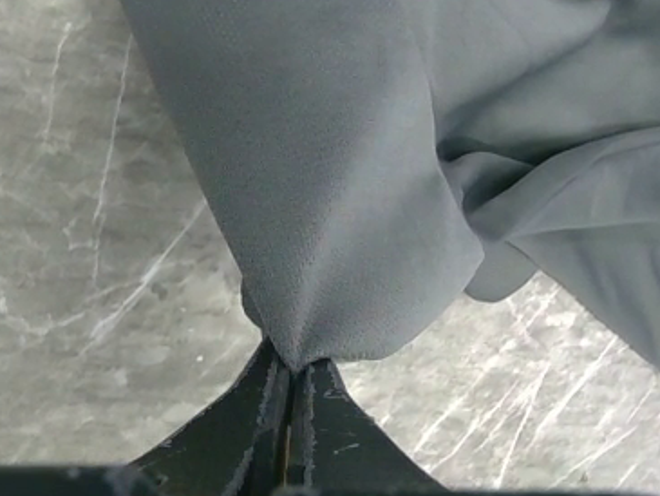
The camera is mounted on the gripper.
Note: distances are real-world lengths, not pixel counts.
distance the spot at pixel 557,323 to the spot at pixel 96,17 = 30.7 cm.
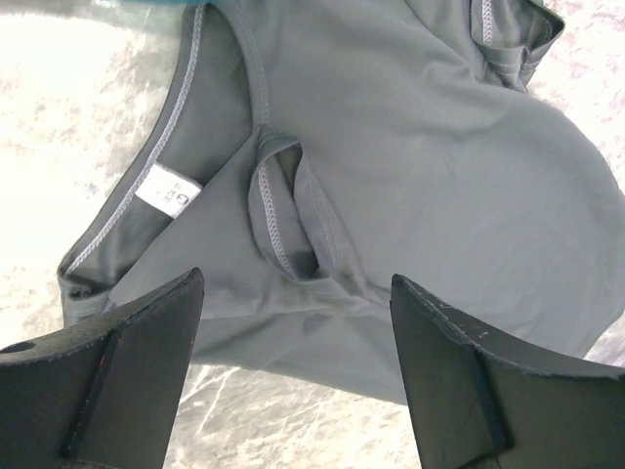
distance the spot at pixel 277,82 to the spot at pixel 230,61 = 3.0 cm.
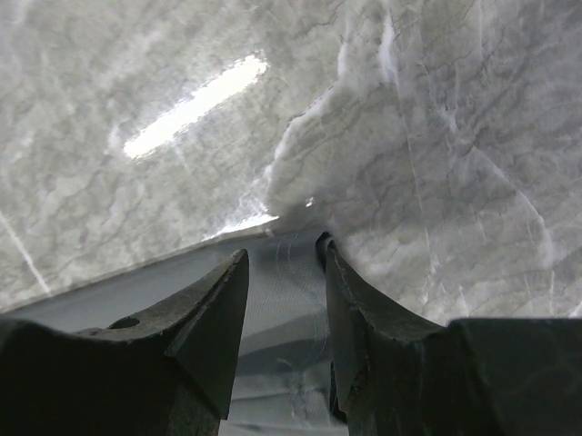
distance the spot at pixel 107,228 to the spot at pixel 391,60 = 16.0 cm.
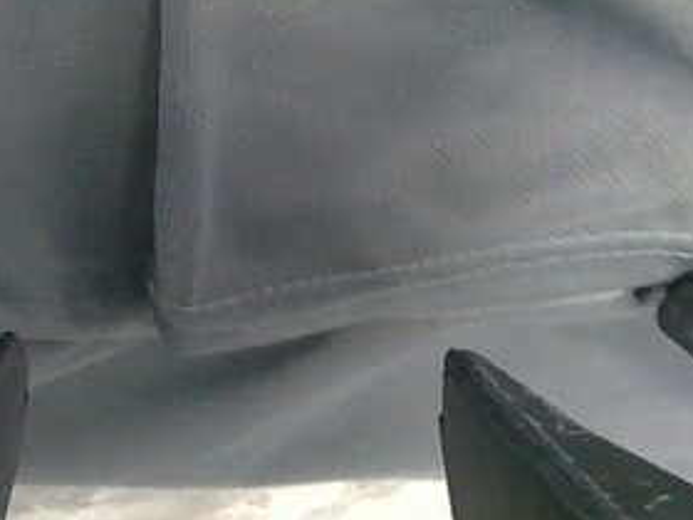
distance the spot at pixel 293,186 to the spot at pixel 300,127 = 1.0 cm.
